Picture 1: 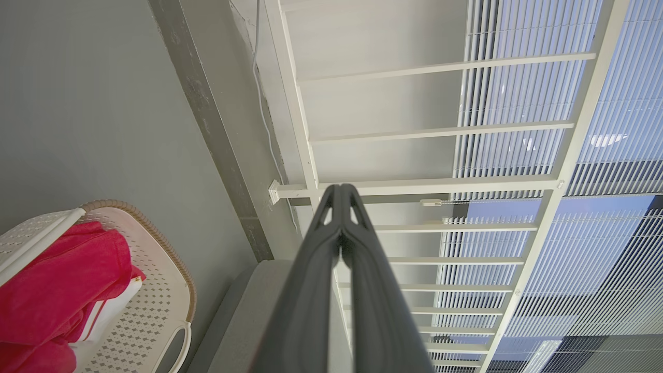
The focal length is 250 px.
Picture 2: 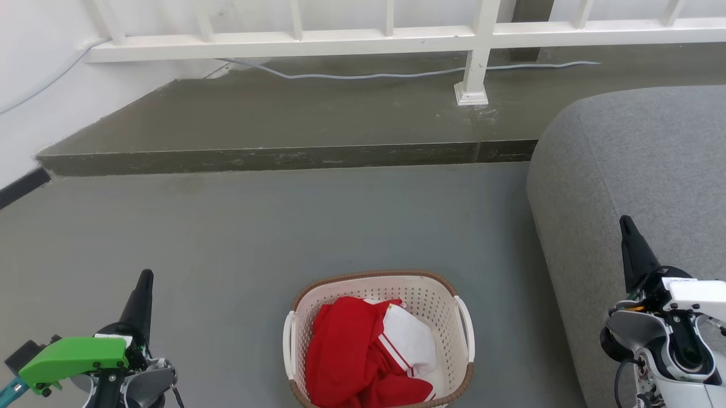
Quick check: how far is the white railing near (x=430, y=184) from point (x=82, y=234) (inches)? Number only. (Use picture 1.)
33.5
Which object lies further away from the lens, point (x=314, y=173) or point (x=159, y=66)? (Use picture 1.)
point (x=314, y=173)
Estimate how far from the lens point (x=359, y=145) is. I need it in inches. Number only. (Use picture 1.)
42.3
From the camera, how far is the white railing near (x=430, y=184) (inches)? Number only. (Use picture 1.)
33.4
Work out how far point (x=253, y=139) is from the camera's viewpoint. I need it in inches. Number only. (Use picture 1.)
33.1
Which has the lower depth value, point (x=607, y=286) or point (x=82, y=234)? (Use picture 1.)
point (x=82, y=234)
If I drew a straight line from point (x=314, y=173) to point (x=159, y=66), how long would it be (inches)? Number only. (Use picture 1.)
20.4
